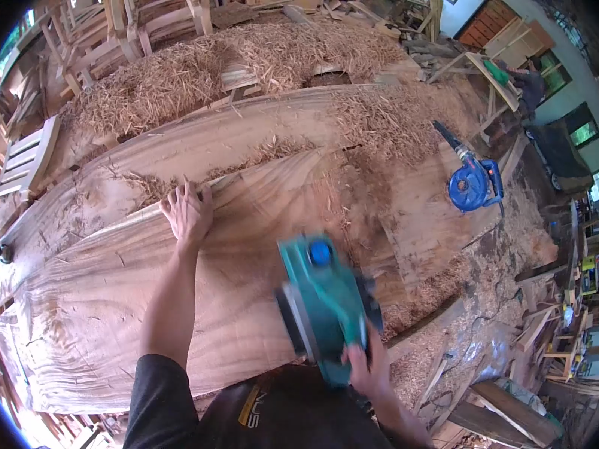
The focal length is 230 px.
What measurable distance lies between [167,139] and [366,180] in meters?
0.569

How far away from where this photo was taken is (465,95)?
245.3cm

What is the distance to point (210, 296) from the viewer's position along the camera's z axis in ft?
1.376

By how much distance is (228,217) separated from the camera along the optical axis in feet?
1.556

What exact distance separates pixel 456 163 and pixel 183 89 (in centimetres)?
97.6

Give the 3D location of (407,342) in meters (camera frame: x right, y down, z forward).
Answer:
(0.698, 0.770, 1.234)

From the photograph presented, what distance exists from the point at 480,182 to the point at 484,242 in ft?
6.201

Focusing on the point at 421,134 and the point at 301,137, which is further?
the point at 421,134

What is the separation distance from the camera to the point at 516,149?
78.35 inches

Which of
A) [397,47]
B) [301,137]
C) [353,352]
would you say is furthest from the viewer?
[397,47]

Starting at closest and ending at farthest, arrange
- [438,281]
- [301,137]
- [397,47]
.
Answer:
[301,137]
[397,47]
[438,281]

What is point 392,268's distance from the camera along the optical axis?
0.497 meters

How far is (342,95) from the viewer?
2.248ft

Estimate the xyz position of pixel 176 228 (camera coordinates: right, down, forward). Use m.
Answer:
(-0.251, 0.008, 0.422)

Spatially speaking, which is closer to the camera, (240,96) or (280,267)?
(280,267)

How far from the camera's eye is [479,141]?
2256mm

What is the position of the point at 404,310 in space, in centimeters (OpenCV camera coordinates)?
(73.5, 60.2, 141.3)

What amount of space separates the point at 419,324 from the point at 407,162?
1.094 m

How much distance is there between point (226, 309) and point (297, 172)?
0.341 meters

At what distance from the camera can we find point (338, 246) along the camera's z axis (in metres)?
0.498

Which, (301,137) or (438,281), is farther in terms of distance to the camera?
(438,281)

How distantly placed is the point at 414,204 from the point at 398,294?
0.283m

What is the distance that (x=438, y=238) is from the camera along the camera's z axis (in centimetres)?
59.9
